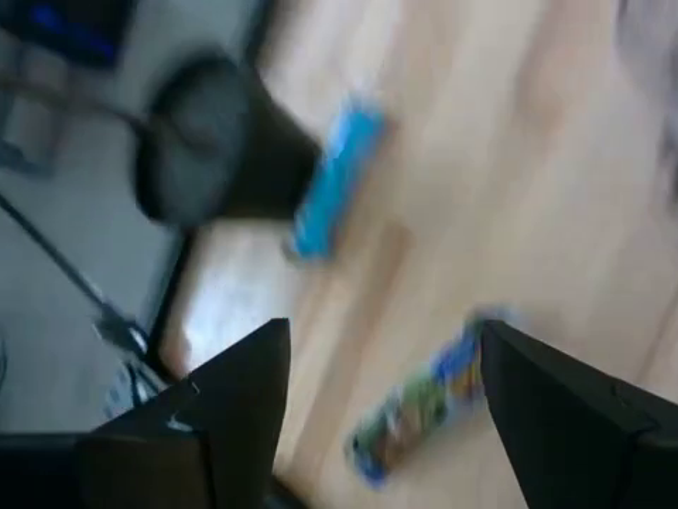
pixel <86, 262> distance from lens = 2.25 metres
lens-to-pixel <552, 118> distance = 0.25 metres
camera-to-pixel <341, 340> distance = 0.31 metres
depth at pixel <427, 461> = 0.26 metres
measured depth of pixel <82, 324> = 2.18 metres
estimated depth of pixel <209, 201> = 0.28 metres
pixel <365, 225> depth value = 0.32 metres
